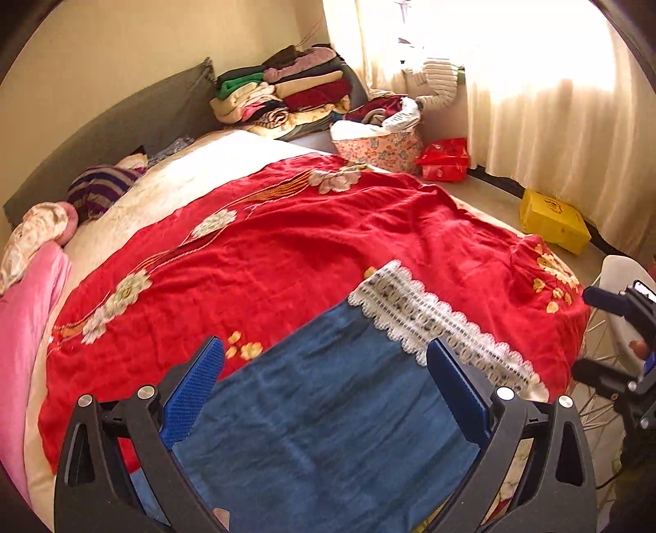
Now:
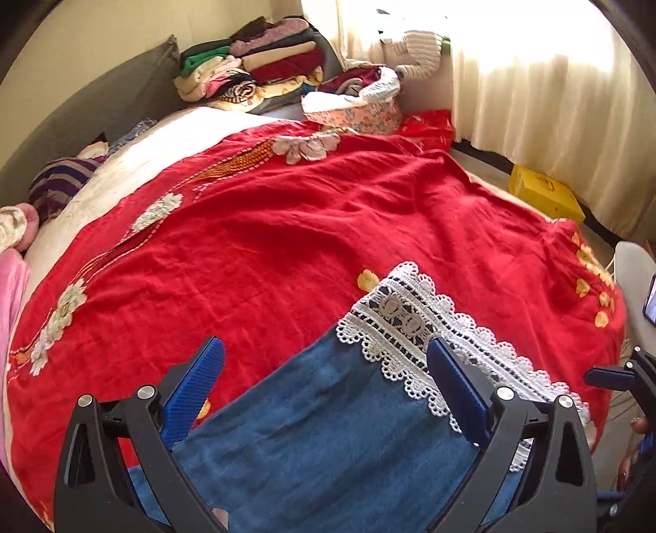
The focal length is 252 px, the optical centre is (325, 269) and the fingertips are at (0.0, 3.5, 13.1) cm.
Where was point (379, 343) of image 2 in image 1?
[373, 306]
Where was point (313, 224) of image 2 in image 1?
[338, 238]
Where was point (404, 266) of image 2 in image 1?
[392, 262]
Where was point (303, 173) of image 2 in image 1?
[332, 202]
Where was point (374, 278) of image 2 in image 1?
[375, 272]
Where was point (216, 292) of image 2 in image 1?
[269, 280]
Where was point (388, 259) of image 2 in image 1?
[386, 260]
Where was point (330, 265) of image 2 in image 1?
[348, 264]
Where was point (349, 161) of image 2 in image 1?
[365, 194]
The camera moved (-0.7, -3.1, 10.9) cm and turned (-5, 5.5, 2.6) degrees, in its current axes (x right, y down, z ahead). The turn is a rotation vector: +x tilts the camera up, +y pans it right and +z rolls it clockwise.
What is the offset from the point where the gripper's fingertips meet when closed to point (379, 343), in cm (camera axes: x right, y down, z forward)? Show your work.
Match in image 1: (373, 306)
Lens distortion: small
Corrected for the turn = (373, 306) rotated by (5, -5.5, -2.6) degrees = (349, 282)
Parallax in y = 282 − 343 = -61 px
Pixels from centre = 282 − 269 = 13 px
Depth = (focal length × move down − pixels from centre × move ahead) ÷ parallax = (252 × (-3.1) − 13 × 10.9) ÷ (-61) = (-781.2 − 141.7) ÷ (-61) = -922.9 ÷ (-61) = 15.1 cm
Right of the camera ≈ 3.4 cm
Down from the camera ≈ 4.6 cm
Offset = (right, down, depth) − fingertips = (3.4, 4.6, 15.1) − (0.0, 3.5, 13.1) = (3.4, 1.1, 2.0) cm
Between the fingers? no
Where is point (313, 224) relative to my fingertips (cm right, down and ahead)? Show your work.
Match in image 1: (338, 238)
Lens distortion: small
Corrected for the turn = (338, 238) rotated by (5, -5.5, -2.6) degrees = (312, 215)
Parallax in y = 215 − 224 = -9 px, too small to triangulate
Depth ≈ 22.5 cm
Right of the camera = (x − centre x) × depth ÷ focal length = (313 − 325) × 22.5 ÷ 252 = -1.1 cm
Down from the camera = (y − centre y) × depth ÷ focal length = (224 − 269) × 22.5 ÷ 252 = -4.0 cm
Offset = (right, down, depth) − fingertips = (-1.1, -4.0, 22.5) − (0.0, 3.5, 13.1) = (-1.1, -7.5, 9.4) cm
Between the fingers? no
